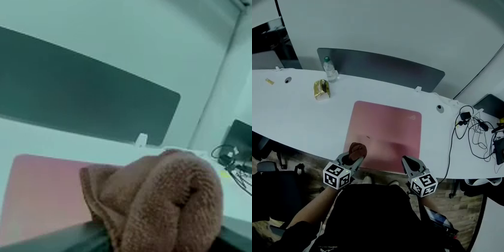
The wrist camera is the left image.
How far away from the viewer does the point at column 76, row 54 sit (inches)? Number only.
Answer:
20
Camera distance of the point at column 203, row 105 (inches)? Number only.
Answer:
43
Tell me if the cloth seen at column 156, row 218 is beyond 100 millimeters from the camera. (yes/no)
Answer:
No.
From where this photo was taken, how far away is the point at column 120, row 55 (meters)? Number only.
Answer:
0.82
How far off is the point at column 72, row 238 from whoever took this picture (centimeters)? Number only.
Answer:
7
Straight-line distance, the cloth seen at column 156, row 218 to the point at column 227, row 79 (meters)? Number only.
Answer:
1.17
